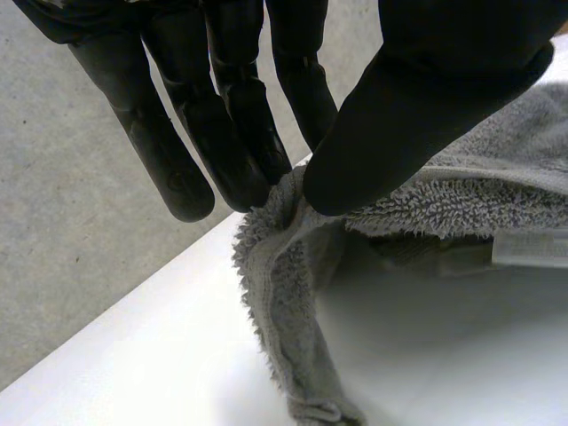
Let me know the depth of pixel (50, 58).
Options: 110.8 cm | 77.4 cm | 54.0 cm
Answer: 54.0 cm
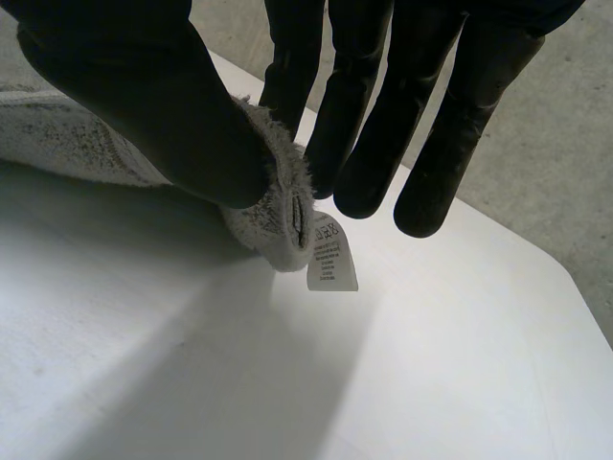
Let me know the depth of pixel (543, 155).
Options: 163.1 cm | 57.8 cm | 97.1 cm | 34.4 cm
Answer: 57.8 cm
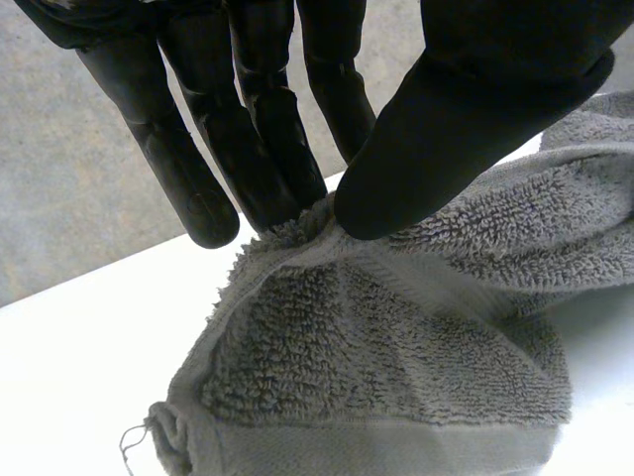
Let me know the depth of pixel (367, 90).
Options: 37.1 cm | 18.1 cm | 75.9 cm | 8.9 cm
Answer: 75.9 cm
